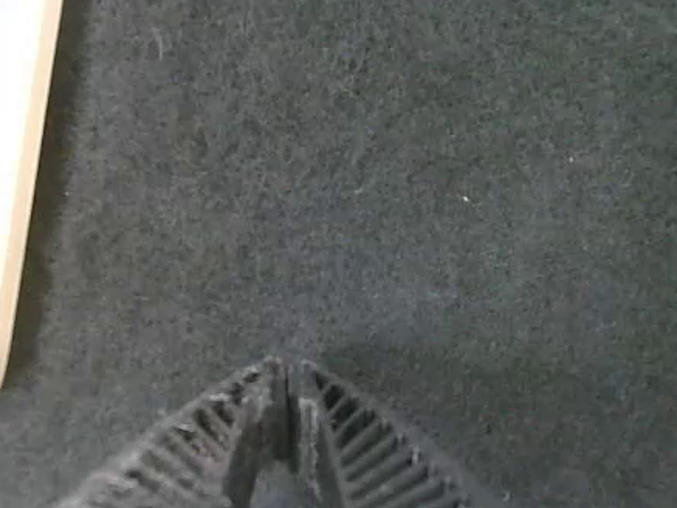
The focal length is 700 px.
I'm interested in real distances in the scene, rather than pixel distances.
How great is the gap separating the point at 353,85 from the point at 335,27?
1.3cm

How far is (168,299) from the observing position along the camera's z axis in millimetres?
139

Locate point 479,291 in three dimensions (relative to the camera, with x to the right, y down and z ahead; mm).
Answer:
(29, 8, 143)

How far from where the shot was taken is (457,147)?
145 mm

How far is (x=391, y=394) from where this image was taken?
0.140m

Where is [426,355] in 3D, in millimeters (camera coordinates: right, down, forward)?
(17, 20, 139)

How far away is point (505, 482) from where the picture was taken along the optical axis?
14.0 centimetres

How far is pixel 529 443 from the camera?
0.141 meters

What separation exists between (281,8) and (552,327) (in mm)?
85

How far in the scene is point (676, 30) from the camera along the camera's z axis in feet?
0.480

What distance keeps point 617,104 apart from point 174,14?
92 mm

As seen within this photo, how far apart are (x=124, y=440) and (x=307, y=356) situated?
39 mm

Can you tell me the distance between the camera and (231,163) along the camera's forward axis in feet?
0.462

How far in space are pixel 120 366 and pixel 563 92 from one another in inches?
4.09

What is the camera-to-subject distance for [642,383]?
0.468 feet

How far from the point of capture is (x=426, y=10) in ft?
0.486

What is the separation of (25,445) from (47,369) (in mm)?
16

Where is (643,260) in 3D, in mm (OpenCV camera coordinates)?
(62, 1, 145)
